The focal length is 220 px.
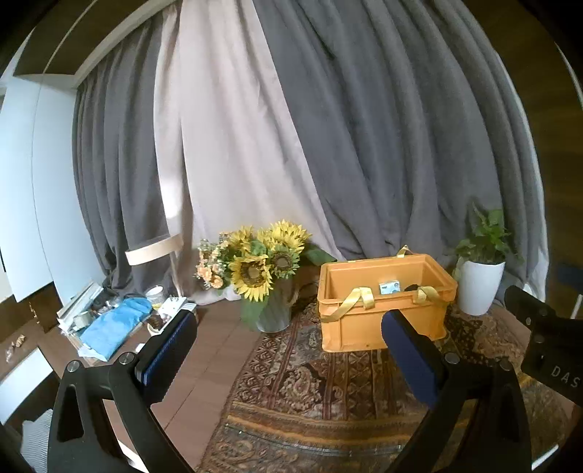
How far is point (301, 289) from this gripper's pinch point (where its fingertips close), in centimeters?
57.0

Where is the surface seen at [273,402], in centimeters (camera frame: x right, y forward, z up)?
(-2.9, 34.0, -28.7)

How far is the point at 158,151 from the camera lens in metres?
0.58

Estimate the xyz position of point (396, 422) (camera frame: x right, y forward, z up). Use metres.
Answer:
(0.173, 0.247, -0.284)

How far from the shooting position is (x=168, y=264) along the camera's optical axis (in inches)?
30.66

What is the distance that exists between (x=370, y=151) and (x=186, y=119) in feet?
1.74

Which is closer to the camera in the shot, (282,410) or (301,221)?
(282,410)

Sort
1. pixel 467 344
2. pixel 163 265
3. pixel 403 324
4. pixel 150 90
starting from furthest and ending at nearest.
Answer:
1. pixel 163 265
2. pixel 150 90
3. pixel 467 344
4. pixel 403 324

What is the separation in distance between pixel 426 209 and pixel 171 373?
58.8cm

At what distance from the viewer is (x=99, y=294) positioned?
74.4 centimetres

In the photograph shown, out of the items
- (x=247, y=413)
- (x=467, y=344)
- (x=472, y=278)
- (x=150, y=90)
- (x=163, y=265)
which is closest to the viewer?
(x=247, y=413)

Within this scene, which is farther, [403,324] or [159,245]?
[159,245]

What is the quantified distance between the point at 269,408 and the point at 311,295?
0.40 metres

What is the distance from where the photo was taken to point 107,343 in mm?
489

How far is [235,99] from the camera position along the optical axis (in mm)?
514

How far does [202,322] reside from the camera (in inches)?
25.01

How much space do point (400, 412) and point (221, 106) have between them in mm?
818

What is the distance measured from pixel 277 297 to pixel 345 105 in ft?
1.64

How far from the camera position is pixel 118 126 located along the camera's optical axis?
558mm

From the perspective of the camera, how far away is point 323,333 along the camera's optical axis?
47.2cm

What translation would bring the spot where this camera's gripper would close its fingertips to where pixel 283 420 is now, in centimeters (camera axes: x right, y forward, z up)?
(-0.9, 16.7, -26.2)

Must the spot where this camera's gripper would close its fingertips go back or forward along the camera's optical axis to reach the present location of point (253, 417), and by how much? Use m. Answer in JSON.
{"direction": "forward", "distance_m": 0.179}

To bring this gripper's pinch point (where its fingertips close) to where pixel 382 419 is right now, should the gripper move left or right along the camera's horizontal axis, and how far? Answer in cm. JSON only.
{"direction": "right", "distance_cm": 15.3}

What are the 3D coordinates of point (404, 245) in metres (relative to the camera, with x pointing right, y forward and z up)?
(0.300, 0.527, 0.003)

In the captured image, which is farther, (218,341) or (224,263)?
(218,341)

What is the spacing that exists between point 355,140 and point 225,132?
0.35 m

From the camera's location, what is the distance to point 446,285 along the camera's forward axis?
0.37m
